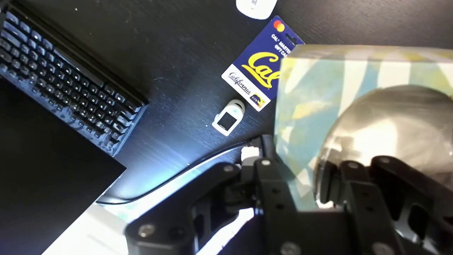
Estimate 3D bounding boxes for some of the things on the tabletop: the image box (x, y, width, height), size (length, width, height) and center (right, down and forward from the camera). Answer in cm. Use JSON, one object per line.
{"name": "white pulse oximeter", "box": [212, 100, 33, 36], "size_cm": [5.9, 3.7, 3.7], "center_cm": [0.7, -2.3, 46.6]}

